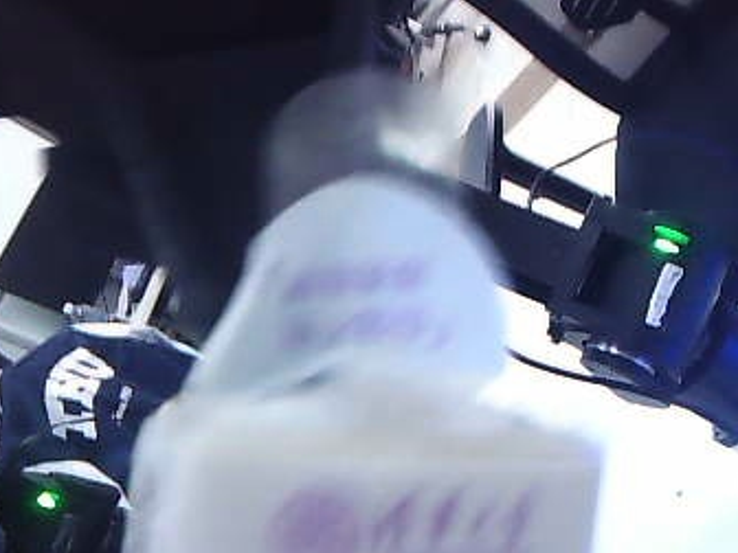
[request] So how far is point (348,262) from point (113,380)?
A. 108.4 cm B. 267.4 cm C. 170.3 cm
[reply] C
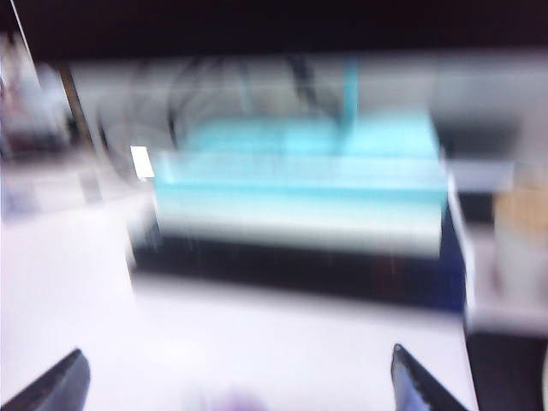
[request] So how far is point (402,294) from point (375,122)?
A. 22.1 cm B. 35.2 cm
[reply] A
